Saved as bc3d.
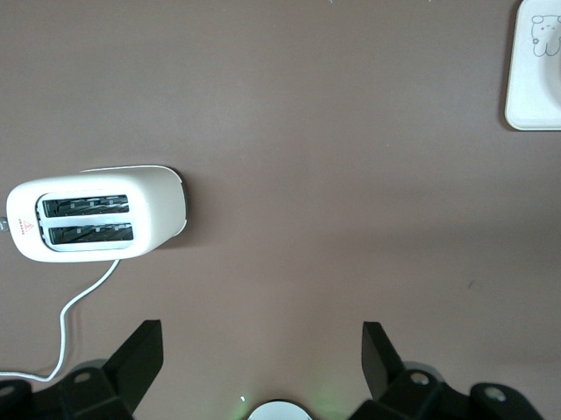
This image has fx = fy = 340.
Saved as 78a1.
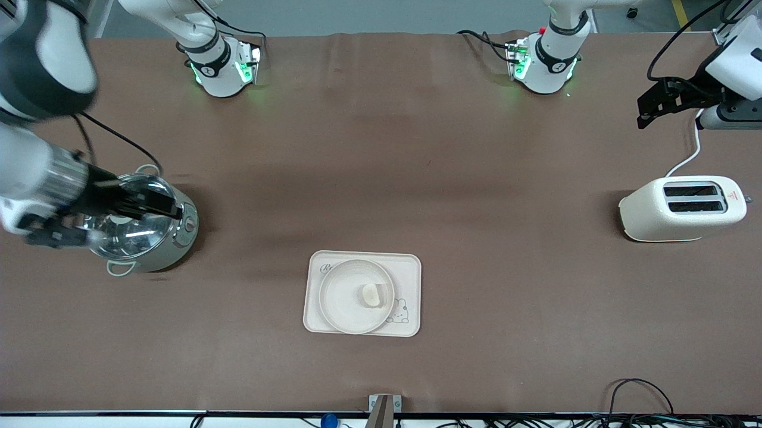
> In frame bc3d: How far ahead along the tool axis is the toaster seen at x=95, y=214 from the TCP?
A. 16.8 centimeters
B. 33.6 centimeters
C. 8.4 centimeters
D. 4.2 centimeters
B
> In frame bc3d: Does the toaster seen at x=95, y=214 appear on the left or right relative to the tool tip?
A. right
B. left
B
